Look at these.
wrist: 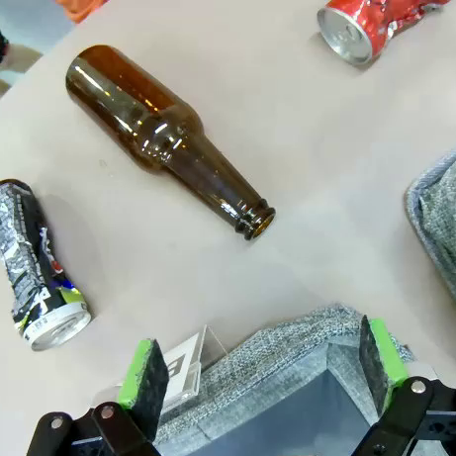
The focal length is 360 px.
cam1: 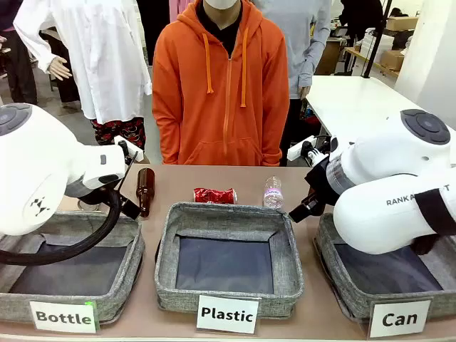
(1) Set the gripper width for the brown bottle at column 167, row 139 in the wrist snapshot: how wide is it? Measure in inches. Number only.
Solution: 1.9
